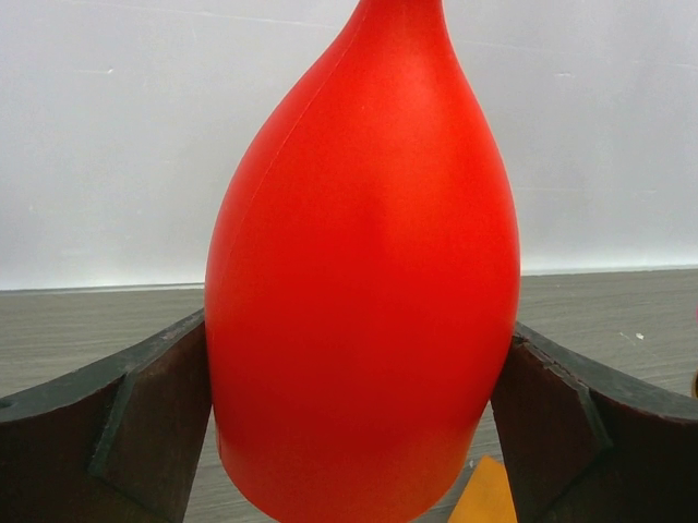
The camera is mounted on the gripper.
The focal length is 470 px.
shallower of the spot at (141, 318) and the spot at (122, 28) = The spot at (122, 28)
red bowling pin (x, y) = (366, 240)
